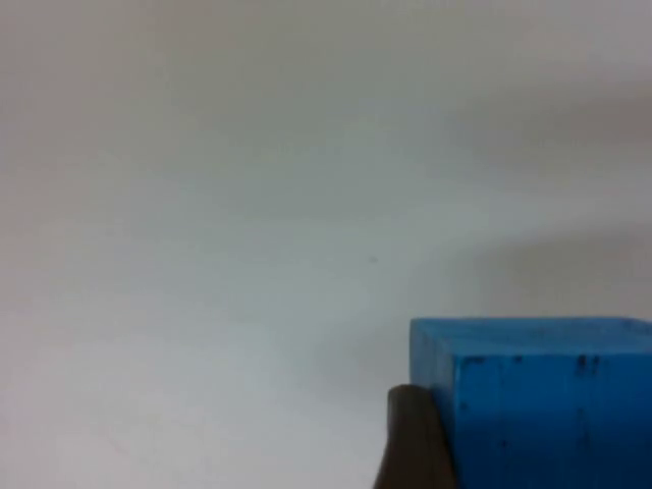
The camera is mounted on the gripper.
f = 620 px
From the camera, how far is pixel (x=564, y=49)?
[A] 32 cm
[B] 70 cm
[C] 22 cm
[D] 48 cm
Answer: C
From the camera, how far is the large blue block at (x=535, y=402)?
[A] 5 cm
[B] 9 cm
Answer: B
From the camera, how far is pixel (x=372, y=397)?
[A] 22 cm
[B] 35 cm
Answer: A
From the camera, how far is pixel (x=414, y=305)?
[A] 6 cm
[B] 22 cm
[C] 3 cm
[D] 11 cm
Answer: B
